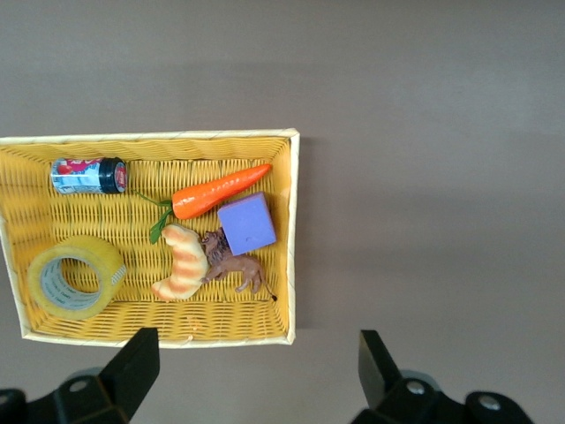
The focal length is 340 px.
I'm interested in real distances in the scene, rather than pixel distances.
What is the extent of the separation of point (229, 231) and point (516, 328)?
0.477 meters

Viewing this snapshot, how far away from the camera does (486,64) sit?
454 millimetres

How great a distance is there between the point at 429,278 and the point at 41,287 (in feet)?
1.815

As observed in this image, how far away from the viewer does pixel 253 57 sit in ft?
1.475

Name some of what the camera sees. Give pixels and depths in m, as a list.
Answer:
- tray [150, 138]: 0.403 m

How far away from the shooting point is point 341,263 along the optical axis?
1.681 ft

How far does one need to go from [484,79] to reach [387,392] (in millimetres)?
484

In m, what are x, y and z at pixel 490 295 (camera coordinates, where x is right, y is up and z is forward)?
(0.319, -0.127, 0.525)

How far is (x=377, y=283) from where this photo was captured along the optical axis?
1.706 ft

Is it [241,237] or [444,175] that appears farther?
[444,175]

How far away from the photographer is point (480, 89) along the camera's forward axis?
0.461 meters

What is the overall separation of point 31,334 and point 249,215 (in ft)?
1.170

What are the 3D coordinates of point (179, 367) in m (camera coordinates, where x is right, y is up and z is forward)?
(-0.170, -0.250, 0.550)

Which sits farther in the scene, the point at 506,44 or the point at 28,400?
the point at 28,400

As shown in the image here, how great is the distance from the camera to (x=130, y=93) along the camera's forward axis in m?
0.457

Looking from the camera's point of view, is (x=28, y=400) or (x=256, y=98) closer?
(x=256, y=98)

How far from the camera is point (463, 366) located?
1.810 ft

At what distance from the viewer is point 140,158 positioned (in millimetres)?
462
